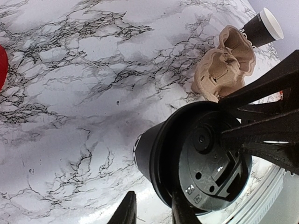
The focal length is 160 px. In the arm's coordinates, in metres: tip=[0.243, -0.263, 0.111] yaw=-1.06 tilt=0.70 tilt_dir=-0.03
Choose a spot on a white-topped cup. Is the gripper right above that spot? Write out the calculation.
White-topped cup: at (263, 28)
Where the gripper would land: (153, 197)
Offset right in the image ≈ 0.285 m
Offset up in the image ≈ 0.271 m
Image right, in the arm's axes = (cos(yaw), sin(yaw)) = (cos(-1.06), sin(-1.06)) = (0.489, -0.872)
Image up, in the arm's axes = (-sin(yaw), cos(yaw)) = (0.872, 0.489)
Move = offset right × image right + offset up × image up = 0.285 × (0.489, -0.872) + 0.271 × (0.872, 0.489) = (0.376, -0.116) m
Target = tip + move = (0.243, -0.263) + (0.376, -0.116) = (0.619, -0.379) m
Length of the move = √(0.376² + (-0.116)²) = 0.393 m
Lined up (within 0.02 m)? 0.393 ≥ 0.02, so no
